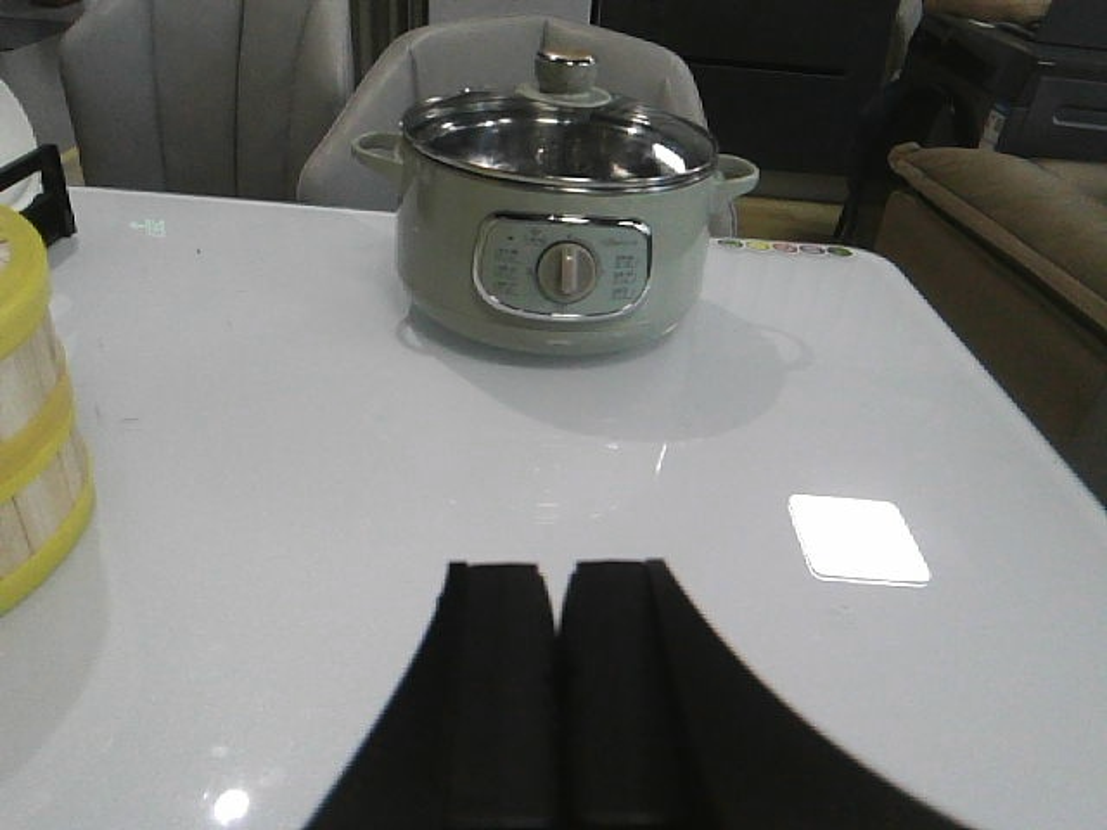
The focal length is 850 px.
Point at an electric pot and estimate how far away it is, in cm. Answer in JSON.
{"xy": [559, 199], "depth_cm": 55.1}
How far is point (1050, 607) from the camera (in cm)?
45.9
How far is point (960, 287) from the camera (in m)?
1.412
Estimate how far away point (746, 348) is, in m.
0.686
